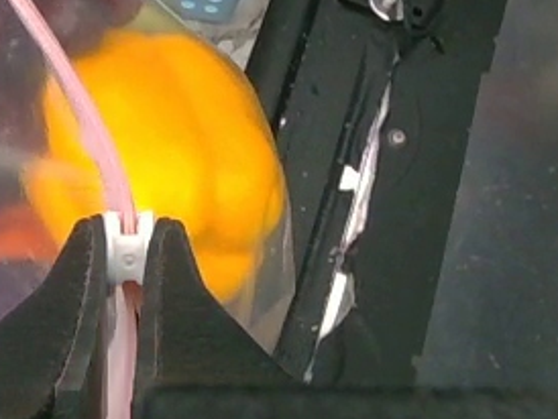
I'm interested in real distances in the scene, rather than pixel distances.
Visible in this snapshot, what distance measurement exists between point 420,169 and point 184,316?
17.59 inches

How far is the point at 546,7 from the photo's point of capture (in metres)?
0.585

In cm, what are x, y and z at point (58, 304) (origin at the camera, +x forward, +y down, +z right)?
(9.9, 1.2, -2.8)

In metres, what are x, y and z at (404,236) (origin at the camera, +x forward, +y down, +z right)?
(0.517, 0.016, 0.076)

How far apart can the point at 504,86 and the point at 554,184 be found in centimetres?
7.3

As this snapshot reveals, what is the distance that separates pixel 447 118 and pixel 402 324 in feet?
0.461

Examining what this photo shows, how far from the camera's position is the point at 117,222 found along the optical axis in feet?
0.444

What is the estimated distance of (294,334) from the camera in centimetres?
48.6

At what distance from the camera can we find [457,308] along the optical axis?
0.515 m

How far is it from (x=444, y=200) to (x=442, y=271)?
4.6 centimetres

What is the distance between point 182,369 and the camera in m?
0.081

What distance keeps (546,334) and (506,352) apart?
0.030m

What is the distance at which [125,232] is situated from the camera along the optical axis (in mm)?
132

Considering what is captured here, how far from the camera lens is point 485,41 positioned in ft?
1.855

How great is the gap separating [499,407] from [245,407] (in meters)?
0.010

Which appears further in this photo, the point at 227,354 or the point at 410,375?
the point at 410,375

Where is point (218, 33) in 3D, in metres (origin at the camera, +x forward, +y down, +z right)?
(0.519, -0.116, -0.040)

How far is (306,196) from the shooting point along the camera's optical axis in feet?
1.670

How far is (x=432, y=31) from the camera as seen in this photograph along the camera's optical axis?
55.6cm
